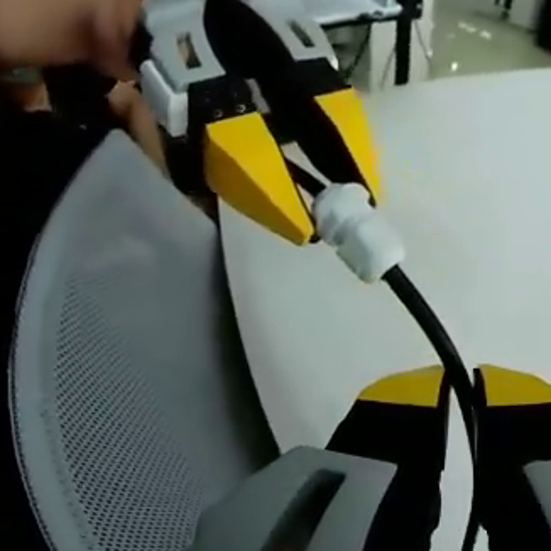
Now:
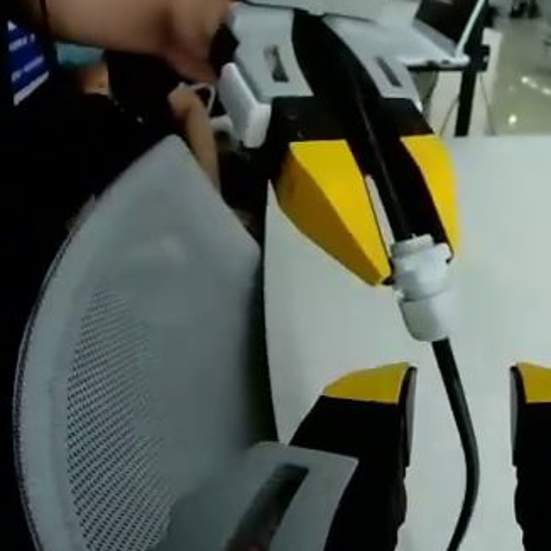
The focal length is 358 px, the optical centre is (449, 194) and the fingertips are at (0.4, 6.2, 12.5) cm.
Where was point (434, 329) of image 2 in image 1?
[369, 259]
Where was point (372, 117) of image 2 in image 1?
[287, 82]
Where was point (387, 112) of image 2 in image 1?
[301, 75]
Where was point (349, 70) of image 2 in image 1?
[262, 40]
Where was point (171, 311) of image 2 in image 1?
[142, 308]
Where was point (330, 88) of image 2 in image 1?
[243, 63]
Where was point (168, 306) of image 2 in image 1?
[138, 304]
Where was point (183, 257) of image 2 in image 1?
[145, 253]
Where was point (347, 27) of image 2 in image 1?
out of view
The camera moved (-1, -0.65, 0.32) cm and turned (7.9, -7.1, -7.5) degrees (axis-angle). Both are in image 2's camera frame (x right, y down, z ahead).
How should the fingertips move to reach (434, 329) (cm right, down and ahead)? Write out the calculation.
Same point in image 1: (369, 259)
Lens distortion: too large to triangulate
Depth: about 10.6 cm
Right of the camera: about -0.4 cm
Down from the camera: about 4.2 cm
Offset = (right, down, depth) - fingertips = (-0.4, 4.2, 10.6) - (0.4, 6.2, 12.5) = (-0.8, -2.0, -1.9) cm
Is that point where the fingertips would close? no
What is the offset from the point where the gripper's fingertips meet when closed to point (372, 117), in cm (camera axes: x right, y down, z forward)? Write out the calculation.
Same point in image 1: (287, 82)
Lens distortion: too large to triangulate
Depth: about 13.3 cm
Right of the camera = (x - centre x) * depth / focal length = (372 - 449) * 13.3 / 358 = -2.9 cm
Down from the camera = (y - centre y) * depth / focal length = (117 - 194) * 13.3 / 358 = -2.9 cm
Offset = (right, down, depth) - fingertips = (-2.9, -2.9, 13.3) - (0.4, 6.2, 12.5) = (-3.3, -9.1, 0.8) cm
Is that point where the fingertips would close? no
